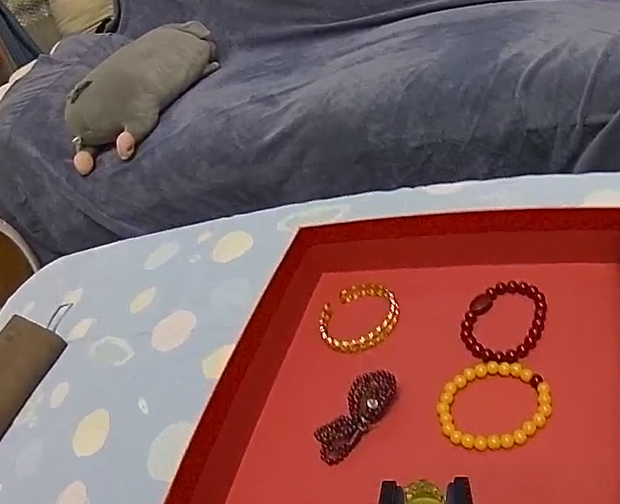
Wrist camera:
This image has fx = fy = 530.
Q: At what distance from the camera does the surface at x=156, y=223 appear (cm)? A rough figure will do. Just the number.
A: 114
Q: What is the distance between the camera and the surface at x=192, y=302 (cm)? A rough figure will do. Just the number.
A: 49
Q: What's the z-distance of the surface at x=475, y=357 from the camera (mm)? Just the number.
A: 317
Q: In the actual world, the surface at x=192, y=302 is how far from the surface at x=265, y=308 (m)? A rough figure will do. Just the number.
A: 0.14
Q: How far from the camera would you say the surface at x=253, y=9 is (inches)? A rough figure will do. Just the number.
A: 53
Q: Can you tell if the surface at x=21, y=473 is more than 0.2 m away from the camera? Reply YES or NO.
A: YES
